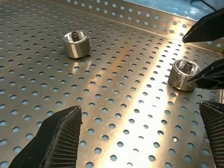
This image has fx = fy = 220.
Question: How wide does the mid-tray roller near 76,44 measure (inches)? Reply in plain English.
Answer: In reality, the mid-tray roller near 76,44 is 1.3in wide.

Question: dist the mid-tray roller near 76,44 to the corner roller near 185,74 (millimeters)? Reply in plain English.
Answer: distance from the mid-tray roller near 76,44 to the corner roller near 185,74 is roughly 131mm

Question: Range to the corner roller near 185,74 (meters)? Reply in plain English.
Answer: The range from the camera to the corner roller near 185,74 is 0.245m.

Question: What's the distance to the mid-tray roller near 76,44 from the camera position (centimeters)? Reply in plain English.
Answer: The z-distance from the camera to the mid-tray roller near 76,44 is 26.9cm.

